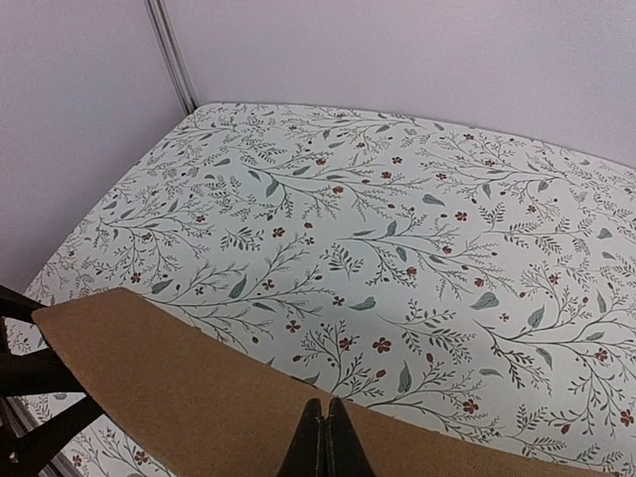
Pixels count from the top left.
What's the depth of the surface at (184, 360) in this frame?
0.131 m
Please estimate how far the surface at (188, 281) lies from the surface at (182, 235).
0.087 m
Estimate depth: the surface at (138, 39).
0.580 m
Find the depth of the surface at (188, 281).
0.399 m
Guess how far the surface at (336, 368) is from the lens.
0.306 m
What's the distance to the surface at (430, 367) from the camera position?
0.292 m
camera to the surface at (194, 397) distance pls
0.112 m
